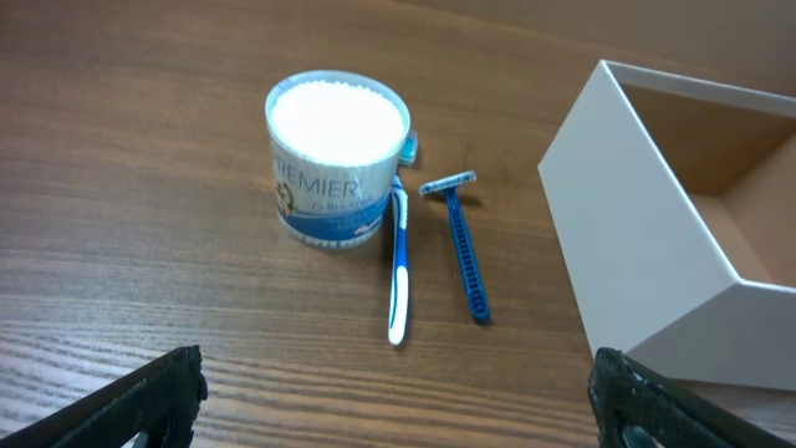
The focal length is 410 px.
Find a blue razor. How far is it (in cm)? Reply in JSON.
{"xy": [443, 186], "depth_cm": 29.7}
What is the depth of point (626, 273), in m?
0.23
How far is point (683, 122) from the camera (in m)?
0.31
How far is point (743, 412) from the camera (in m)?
0.24
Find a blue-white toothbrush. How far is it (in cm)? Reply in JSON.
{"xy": [399, 296], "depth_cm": 23.4}
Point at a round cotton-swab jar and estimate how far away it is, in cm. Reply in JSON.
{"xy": [336, 113], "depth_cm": 22.4}
